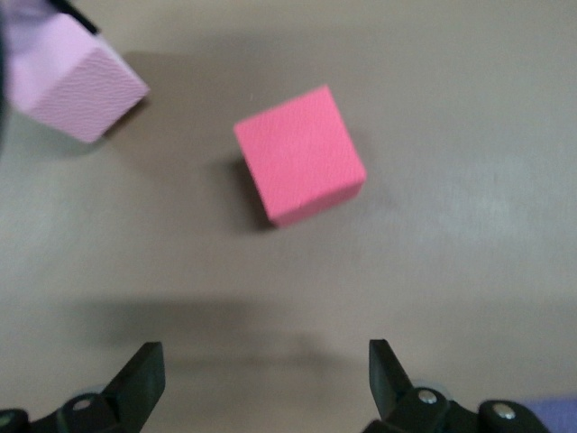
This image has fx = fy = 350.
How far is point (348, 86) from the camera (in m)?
0.26
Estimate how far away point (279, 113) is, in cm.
20.2
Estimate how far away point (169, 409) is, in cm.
24.4
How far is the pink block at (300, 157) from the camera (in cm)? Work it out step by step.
True size: about 5.9 cm
Edge pixels: (253, 178), (349, 136)
Size in pixels = sqrt((349 - 253)^2 + (178 - 136)^2) = 105 px
Depth = focal length * true size / size in pixels = 350 * 5.9 / 105 = 19.7 cm
